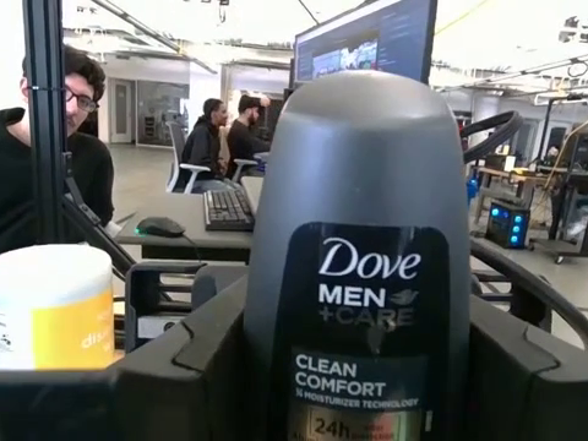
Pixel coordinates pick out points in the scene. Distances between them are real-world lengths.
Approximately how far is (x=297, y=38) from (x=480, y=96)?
4.650 meters

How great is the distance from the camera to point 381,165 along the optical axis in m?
0.065

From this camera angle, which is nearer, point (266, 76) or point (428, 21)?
point (428, 21)

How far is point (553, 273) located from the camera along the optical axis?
12.411 feet

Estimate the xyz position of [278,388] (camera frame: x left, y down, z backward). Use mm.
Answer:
(3, 30, -71)

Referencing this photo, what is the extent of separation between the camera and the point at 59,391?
0.117 feet

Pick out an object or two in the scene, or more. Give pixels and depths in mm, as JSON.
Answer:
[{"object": "table", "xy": [195, 233], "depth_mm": 1017}]

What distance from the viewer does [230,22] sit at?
507.3 cm

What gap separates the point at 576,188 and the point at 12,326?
4.980 m

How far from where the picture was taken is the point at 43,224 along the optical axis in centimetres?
57.1

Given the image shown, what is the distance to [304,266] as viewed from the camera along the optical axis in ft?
0.222

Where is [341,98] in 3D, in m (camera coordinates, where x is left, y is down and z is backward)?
(-0.008, -0.022, -0.071)

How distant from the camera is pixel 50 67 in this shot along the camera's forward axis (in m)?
0.530

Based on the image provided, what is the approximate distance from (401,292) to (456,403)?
0.026m

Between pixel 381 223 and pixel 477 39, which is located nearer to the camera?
pixel 381 223

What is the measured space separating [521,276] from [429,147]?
4.73 inches

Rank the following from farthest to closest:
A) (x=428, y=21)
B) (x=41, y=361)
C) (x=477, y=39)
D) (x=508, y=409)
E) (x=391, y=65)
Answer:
(x=477, y=39), (x=391, y=65), (x=428, y=21), (x=41, y=361), (x=508, y=409)

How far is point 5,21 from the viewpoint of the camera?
3.708 m
